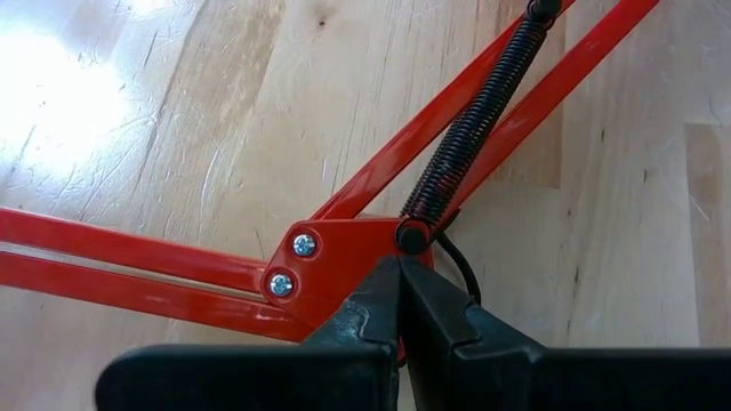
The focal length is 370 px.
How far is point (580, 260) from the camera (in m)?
0.136
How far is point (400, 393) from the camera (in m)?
0.128
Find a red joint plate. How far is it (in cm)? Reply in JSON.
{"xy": [356, 241], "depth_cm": 11.2}
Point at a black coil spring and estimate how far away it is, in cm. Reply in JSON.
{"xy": [427, 203], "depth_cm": 11.3}
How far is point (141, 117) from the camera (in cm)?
17.7
